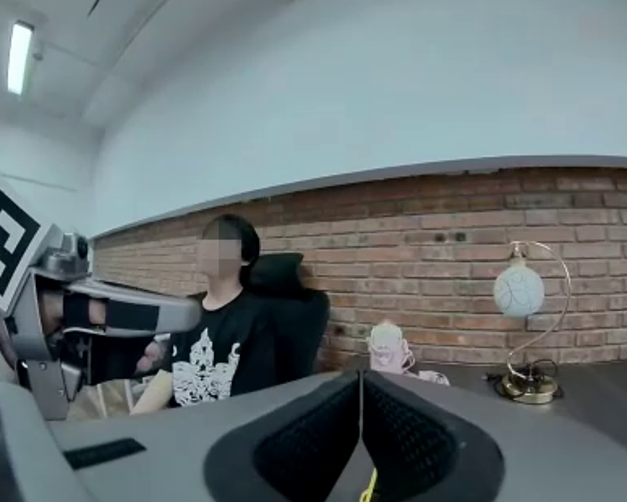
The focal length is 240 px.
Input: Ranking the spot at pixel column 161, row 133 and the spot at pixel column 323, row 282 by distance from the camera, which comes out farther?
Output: the spot at pixel column 161, row 133
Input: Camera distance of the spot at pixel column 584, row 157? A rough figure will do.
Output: ~41 cm
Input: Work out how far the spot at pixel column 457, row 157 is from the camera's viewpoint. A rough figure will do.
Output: ~61 cm
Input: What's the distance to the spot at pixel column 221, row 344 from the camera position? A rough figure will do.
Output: ~78 cm
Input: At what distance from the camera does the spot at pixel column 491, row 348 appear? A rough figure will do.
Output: ~62 cm
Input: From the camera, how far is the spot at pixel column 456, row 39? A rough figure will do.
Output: ~61 cm
